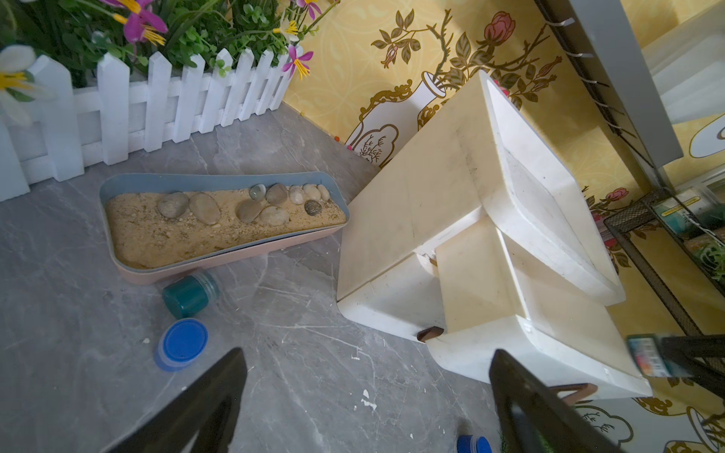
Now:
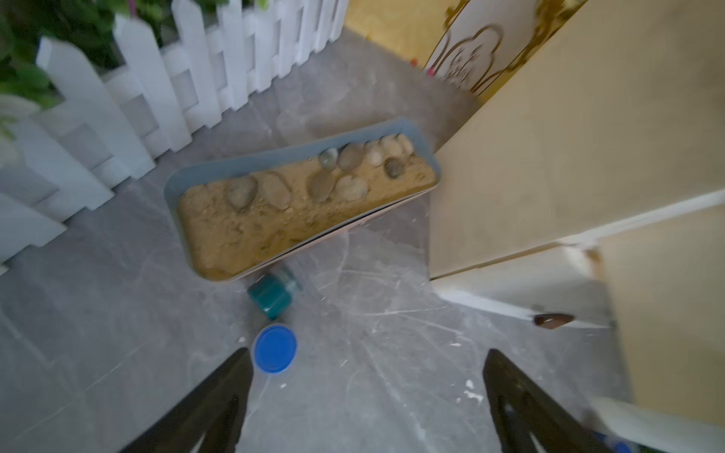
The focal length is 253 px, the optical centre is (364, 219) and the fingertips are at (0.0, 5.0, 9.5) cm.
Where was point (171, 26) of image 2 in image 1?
[143, 70]
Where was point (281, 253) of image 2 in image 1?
[205, 256]
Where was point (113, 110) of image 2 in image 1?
[70, 116]
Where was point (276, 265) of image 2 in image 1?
[197, 270]
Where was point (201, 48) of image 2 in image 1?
[163, 90]
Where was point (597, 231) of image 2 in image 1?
[432, 242]
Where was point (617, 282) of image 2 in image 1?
[442, 274]
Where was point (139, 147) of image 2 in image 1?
[77, 152]
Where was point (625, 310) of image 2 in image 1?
[445, 289]
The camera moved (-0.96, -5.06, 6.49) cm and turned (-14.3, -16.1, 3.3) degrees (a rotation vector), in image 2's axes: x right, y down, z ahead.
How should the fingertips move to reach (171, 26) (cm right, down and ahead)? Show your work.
In image 1: (143, 70)
Lens distortion: small, but non-square pixels can throw off triangulation
Depth ≈ 17.3 cm
Right of the camera ≈ -13.3 cm
Down from the camera ≈ -12.4 cm
From the fingertips = (right, down, depth) - fingertips = (-13.3, -12.4, 17.3) - (0.0, 5.0, 9.5) = (-13.3, -17.4, 7.8) cm
Would closing now pinch that exact spot? no
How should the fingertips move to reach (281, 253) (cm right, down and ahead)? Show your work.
In image 1: (205, 256)
Lens distortion: small
With the camera's turn undone = (205, 256) rotated by (14.3, 16.1, -3.3) degrees = (293, 198)
Disparity in y = 198 - 253 = -55 px
Pixels from centre = 198 - 219 = -21 px
Depth = (focal length × move down - pixels from centre × move ahead) / disparity = (253 × (-5.06) - (-21) × 6.49) / (-55) = (-1280.18 - (-136.29)) / (-55) = -1143.89 / (-55) = 20.8 cm
Right of the camera ≈ -6.8 cm
Down from the camera ≈ 2.5 cm
From the fingertips = (right, down, depth) - fingertips = (-6.8, 2.5, 20.8) - (0.0, 5.0, 9.5) = (-6.8, -2.5, 11.3) cm
Would closing now pinch that exact spot? no
